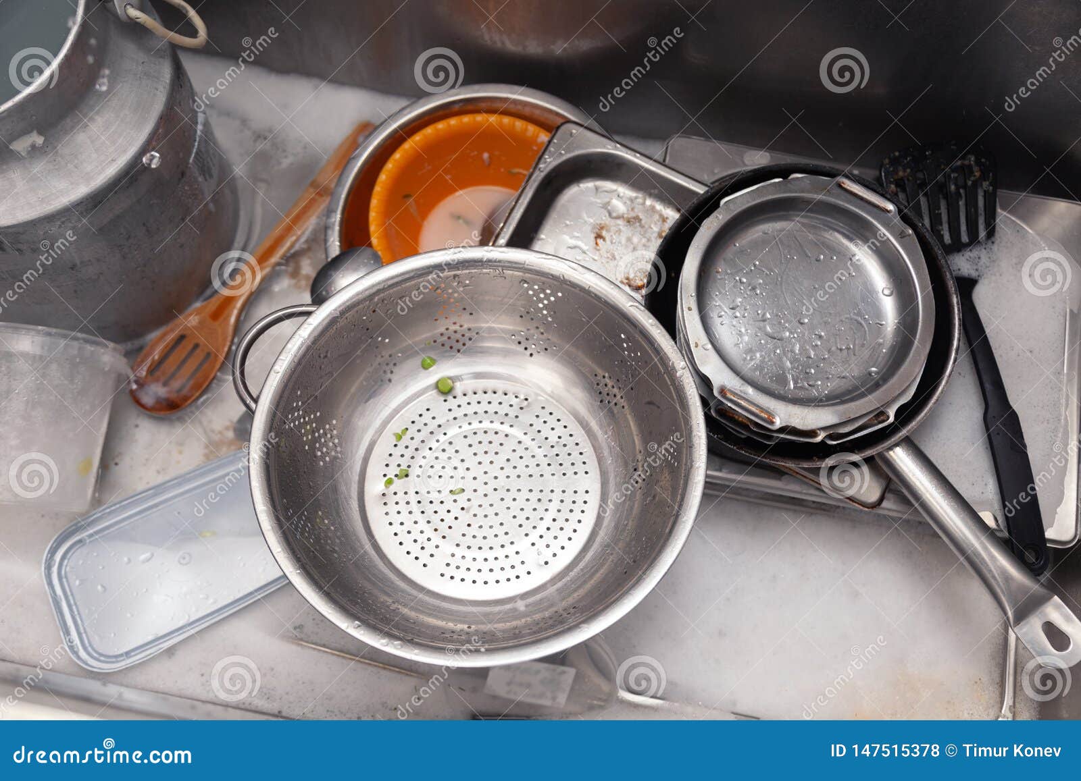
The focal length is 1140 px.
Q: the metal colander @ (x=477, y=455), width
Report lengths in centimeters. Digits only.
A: 27.3
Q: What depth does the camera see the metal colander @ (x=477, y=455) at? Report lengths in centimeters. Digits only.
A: 71.6
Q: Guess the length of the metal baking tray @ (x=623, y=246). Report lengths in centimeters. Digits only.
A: 31.8
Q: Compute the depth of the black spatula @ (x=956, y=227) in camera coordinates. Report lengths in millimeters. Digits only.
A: 760
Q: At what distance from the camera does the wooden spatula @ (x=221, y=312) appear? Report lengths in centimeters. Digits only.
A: 80.1
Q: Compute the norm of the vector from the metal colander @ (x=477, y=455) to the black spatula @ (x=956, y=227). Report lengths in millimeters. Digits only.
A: 353
